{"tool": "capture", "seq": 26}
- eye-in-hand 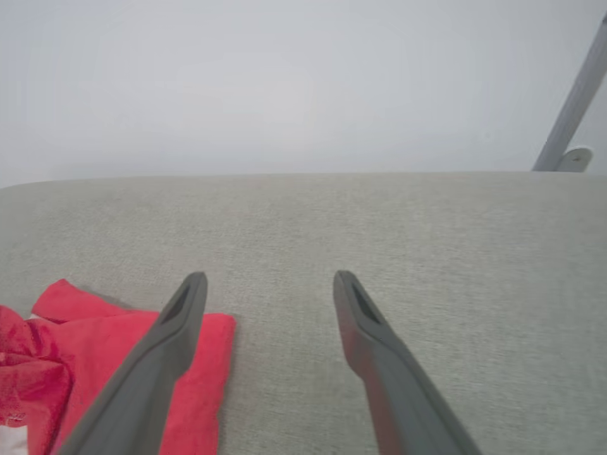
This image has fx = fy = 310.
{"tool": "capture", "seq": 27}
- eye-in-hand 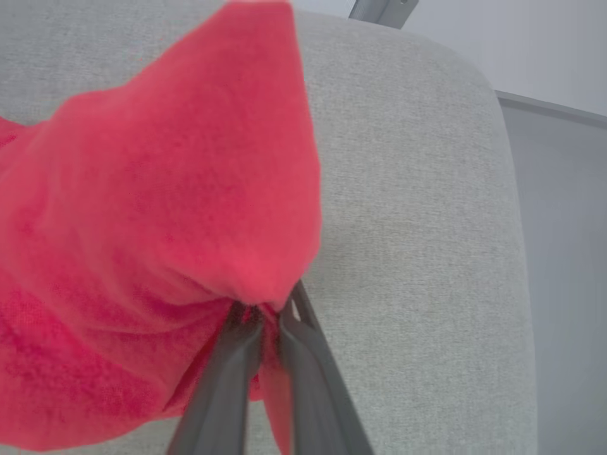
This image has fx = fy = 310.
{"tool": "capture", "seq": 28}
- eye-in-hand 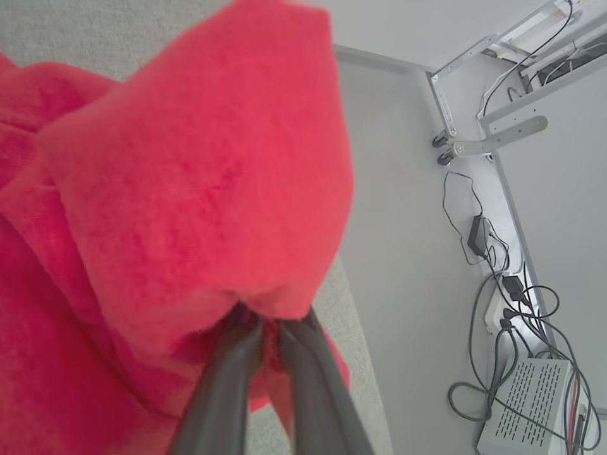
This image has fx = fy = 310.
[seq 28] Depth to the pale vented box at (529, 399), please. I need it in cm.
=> 84.1 cm
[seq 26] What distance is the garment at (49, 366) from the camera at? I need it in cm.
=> 18.9 cm
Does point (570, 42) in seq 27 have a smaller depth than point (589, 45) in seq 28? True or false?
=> true
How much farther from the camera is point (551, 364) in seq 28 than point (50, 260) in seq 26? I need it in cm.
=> 53.5 cm
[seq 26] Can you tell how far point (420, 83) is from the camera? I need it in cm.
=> 47.3 cm
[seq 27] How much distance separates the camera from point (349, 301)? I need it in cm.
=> 23.0 cm
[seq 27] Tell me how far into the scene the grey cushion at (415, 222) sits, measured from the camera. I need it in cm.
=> 26.3 cm
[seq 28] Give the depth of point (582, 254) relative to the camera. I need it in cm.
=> 88.2 cm
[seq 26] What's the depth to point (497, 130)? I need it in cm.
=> 51.1 cm
